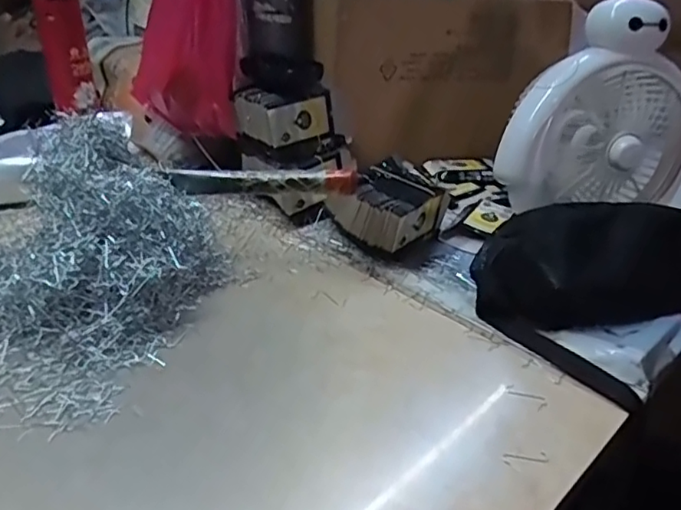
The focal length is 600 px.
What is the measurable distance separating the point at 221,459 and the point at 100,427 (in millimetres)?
97

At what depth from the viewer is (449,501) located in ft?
1.334

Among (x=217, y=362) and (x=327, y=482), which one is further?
(x=217, y=362)

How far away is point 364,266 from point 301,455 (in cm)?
27.6

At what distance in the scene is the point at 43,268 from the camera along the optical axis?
0.529m

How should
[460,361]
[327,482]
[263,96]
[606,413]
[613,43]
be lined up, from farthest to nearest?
[263,96] > [613,43] > [460,361] > [606,413] > [327,482]

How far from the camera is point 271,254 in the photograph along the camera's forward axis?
68.5cm

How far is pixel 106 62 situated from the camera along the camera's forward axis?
97.5 centimetres

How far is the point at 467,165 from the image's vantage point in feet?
2.896

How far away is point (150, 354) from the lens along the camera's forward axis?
20.37 inches

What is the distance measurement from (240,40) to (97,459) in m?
0.535

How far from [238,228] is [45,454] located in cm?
36.6

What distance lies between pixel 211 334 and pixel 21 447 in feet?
0.588

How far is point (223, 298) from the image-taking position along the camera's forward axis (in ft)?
1.982

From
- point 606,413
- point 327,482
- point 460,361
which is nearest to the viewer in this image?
point 327,482

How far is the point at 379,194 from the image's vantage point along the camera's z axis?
0.665m

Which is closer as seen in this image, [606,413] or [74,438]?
[74,438]

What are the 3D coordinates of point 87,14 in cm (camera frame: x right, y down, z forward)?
(-107.0, -101.8, 252.7)

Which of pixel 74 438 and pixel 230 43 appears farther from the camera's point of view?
pixel 230 43

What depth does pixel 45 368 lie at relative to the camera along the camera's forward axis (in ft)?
1.622

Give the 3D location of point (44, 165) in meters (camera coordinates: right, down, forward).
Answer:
(-0.278, -0.085, 0.561)

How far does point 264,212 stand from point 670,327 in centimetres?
47.4

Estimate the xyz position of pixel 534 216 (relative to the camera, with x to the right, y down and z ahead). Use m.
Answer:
(0.194, -0.039, 0.599)
